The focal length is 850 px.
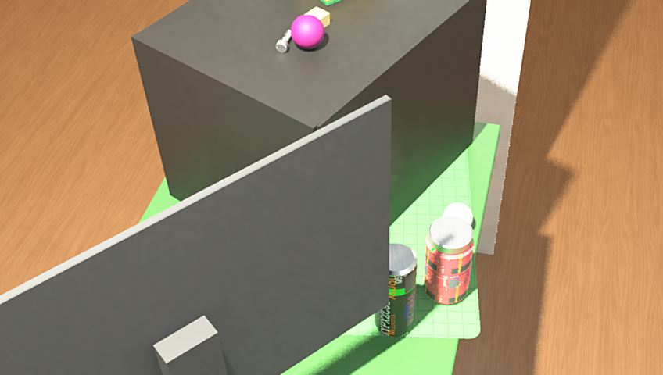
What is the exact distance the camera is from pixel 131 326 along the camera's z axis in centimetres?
76.1

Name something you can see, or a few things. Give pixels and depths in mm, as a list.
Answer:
- ball (307, 31): 1053 mm
- bolt (283, 43): 1071 mm
- jar (448, 259): 1086 mm
- can (399, 292): 1054 mm

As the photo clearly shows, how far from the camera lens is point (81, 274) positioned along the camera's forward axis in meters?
0.686

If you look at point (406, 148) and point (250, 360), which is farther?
point (406, 148)

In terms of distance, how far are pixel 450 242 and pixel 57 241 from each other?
145.6 centimetres

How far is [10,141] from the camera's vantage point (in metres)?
2.535

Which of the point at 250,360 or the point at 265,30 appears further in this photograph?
the point at 265,30

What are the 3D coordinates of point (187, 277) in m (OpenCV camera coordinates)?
(-0.130, 0.081, 0.770)

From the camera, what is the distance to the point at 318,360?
110.3 centimetres

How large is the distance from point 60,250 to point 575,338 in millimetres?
1303

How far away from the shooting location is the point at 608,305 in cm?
202.6

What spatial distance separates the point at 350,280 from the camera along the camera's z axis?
0.947 m

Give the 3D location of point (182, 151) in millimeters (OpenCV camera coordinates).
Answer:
(-212, -52, 1214)

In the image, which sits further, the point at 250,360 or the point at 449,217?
the point at 449,217

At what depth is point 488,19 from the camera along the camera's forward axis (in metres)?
1.679

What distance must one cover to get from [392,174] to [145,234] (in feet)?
1.791

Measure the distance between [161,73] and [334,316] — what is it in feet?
1.326

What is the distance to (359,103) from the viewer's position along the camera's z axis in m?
1.029
